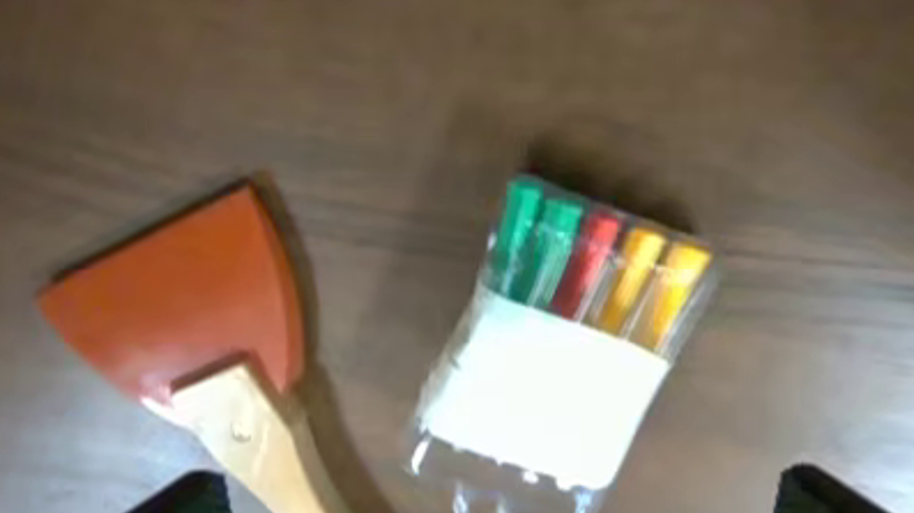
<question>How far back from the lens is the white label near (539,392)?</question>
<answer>233 mm</answer>
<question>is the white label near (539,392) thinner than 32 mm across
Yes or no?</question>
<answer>no</answer>
